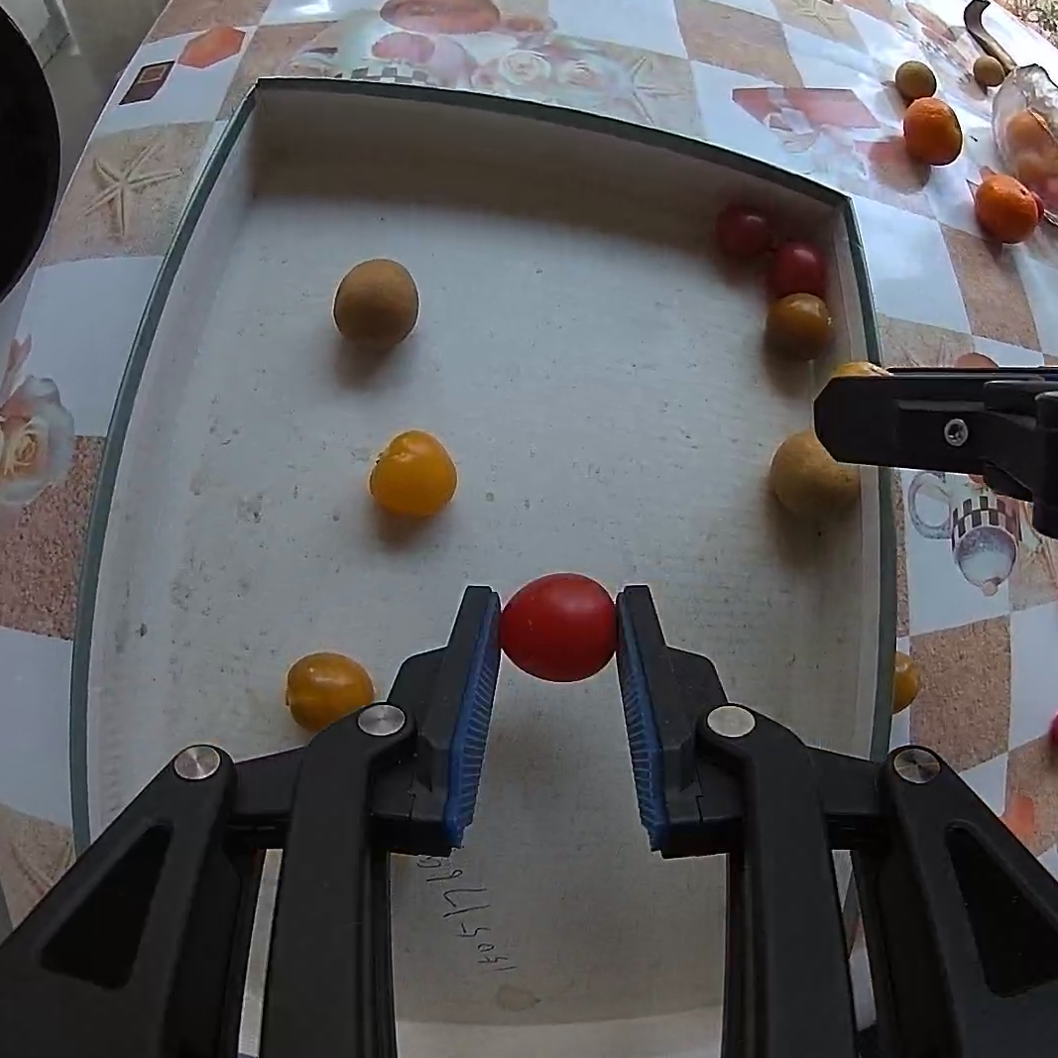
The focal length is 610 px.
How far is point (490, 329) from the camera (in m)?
0.182
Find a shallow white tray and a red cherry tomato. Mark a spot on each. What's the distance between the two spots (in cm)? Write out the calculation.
Shallow white tray: at (569, 126), depth ≈ 17.9 cm
Red cherry tomato: at (558, 628), depth ≈ 11.3 cm
Offset across the image ≈ 13.8 cm
Depth offset = 17.9 - 11.3 = 6.6 cm
Straight-line distance = sqrt(offset across the image^2 + depth offset^2) = sqrt(13.8^2 + 6.6^2) = 15.3 cm
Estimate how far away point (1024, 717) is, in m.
0.193
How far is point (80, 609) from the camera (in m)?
0.109
